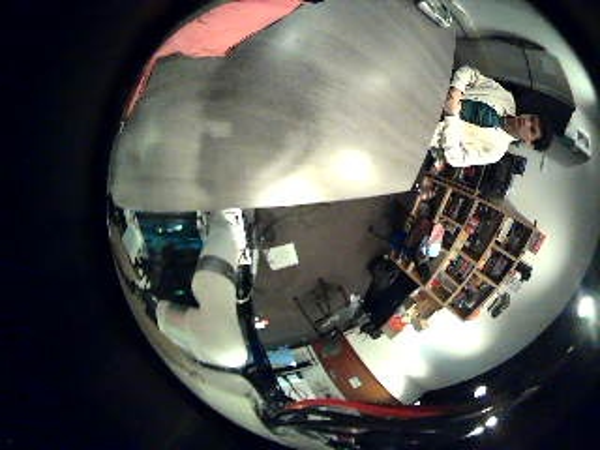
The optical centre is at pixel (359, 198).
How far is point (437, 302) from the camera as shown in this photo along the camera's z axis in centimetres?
158.6

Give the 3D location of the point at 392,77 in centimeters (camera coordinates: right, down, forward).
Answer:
(8.0, -29.5, 27.2)

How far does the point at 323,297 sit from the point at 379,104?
2.334 metres

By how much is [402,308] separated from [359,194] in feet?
7.903

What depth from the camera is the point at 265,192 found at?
23.8cm

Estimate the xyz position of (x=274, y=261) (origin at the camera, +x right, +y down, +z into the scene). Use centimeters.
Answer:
(-82.6, 61.1, 115.7)

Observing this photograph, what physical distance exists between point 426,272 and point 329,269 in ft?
3.748

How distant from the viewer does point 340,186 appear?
1.068 ft

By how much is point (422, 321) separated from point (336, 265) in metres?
1.742

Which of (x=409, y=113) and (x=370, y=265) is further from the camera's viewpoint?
(x=370, y=265)

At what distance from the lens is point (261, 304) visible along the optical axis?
4.081 feet

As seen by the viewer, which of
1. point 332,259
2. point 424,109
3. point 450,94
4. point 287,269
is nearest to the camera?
point 424,109

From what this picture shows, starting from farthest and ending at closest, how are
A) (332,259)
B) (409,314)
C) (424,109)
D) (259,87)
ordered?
(409,314)
(332,259)
(424,109)
(259,87)

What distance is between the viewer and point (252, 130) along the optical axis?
18.4cm

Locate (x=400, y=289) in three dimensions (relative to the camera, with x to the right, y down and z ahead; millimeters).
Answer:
(655, 1496, 2003)

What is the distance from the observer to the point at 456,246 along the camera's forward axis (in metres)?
1.478

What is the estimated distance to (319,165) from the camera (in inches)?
10.96

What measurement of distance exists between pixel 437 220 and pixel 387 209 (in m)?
0.705

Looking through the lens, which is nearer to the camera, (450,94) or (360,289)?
(450,94)

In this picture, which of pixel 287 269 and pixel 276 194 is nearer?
pixel 276 194

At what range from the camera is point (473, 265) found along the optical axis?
1319 mm

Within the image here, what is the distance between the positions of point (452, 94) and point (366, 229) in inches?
59.26

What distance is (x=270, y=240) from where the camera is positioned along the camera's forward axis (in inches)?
42.21
